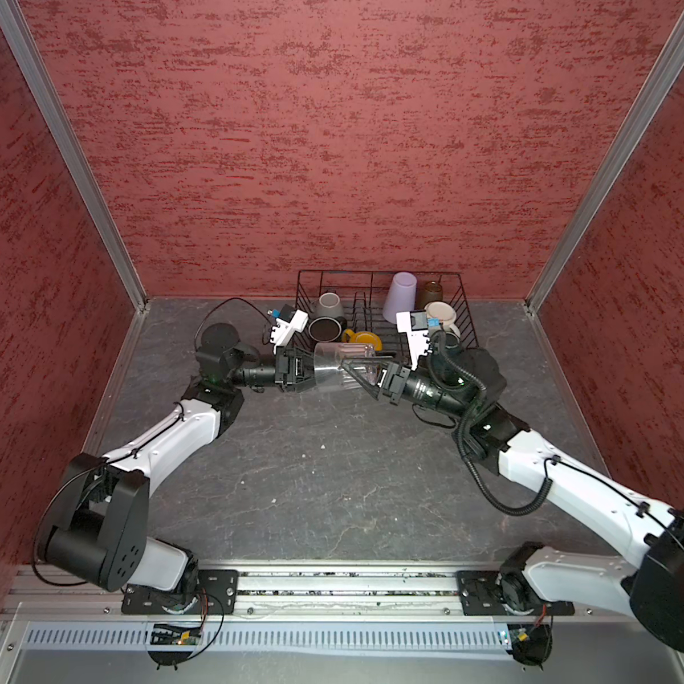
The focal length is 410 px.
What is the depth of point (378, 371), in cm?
70.5
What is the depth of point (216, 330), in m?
0.64
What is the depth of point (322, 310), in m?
1.07
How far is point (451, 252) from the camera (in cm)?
113.7
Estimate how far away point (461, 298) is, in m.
1.11
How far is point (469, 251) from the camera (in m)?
1.14
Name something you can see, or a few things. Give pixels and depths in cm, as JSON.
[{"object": "brown gold textured cup", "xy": [432, 290], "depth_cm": 112.9}]
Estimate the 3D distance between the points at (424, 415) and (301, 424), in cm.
29.8
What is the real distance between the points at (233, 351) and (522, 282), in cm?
97.0
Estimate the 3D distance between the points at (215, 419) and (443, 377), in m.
0.35
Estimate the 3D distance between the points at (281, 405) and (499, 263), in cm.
73.2
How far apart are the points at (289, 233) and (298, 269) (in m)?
0.13
